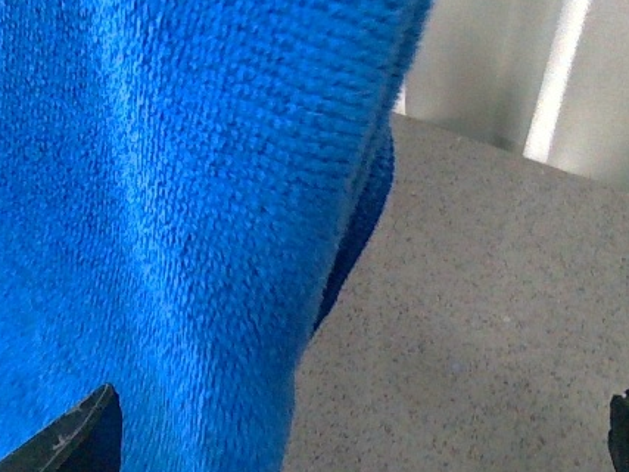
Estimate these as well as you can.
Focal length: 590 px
Next: the spot at pixel (402, 329) or the spot at pixel (482, 112), which is closer to the camera? Reply in plain English.
Pretty sure it's the spot at pixel (402, 329).

Next: the spot at pixel (408, 304) or the spot at pixel (557, 121), which is closer to the camera? Reply in plain English.
Pretty sure it's the spot at pixel (408, 304).

Next: the spot at pixel (467, 258) or the spot at pixel (416, 105), which is closer to the camera? Reply in plain English.
Pretty sure it's the spot at pixel (467, 258).

I want to know how far the spot at pixel (466, 319) is from the camera. Answer in mm. Reply in plain English.
Its depth is about 400 mm.

How distant is the spot at pixel (402, 329) from the spot at pixel (466, 319) in mm? Reply in plain English.
The distance is about 45 mm.

